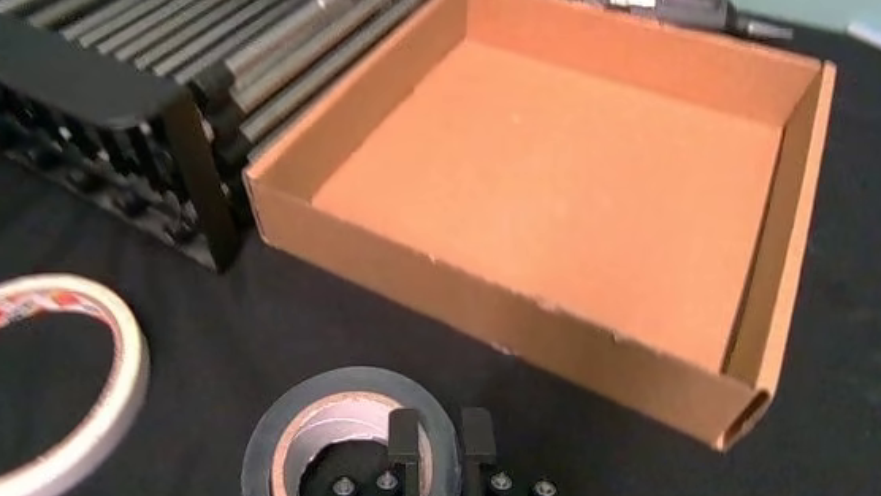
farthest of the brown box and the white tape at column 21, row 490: brown box
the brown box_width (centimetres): 20.2
